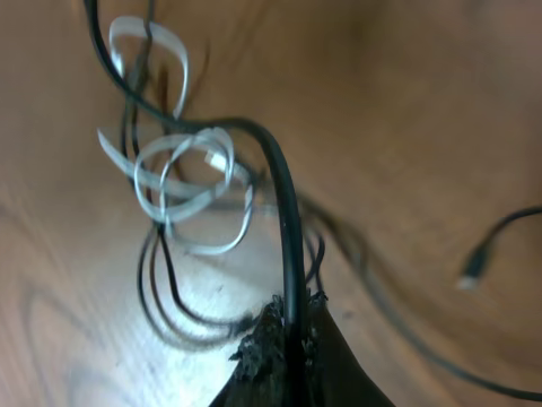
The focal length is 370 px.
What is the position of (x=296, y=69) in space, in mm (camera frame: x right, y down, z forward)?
(22, -113, 308)

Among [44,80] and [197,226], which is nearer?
[197,226]

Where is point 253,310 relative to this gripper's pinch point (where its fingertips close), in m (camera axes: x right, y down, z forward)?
(-0.017, 0.051, 0.198)

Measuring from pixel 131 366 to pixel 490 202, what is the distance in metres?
0.32

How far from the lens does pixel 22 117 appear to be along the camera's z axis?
1.305ft

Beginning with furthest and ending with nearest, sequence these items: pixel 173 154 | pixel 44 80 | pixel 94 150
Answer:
pixel 44 80 → pixel 94 150 → pixel 173 154

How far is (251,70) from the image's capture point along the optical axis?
321 mm

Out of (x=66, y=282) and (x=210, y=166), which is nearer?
(x=210, y=166)

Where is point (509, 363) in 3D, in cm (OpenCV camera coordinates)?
(15.9, 10.6, 23.6)

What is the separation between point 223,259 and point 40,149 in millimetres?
236

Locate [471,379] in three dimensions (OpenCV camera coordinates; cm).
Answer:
(13.6, 11.9, 24.1)

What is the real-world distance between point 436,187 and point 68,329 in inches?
13.53

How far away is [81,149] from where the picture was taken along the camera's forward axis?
1.201 ft

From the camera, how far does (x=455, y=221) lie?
257 millimetres

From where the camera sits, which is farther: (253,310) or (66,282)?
(66,282)

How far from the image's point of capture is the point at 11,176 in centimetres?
39.1

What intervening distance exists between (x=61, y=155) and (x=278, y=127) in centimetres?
22.7

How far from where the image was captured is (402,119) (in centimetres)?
27.7

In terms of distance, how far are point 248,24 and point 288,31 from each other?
3.9 cm

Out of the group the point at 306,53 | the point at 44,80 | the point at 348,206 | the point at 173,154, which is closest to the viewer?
the point at 348,206

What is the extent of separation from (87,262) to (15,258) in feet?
0.29

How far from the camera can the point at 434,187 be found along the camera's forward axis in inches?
10.39

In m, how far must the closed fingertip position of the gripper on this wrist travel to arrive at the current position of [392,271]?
0.19

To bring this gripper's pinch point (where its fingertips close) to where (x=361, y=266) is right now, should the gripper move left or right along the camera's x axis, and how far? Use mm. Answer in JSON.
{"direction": "right", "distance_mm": 65}

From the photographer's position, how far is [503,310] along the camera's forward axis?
24.1 centimetres

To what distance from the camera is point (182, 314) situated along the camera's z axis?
31.1 cm

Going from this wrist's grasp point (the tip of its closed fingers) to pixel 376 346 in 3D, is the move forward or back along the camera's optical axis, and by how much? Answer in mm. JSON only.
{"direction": "forward", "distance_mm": 167}
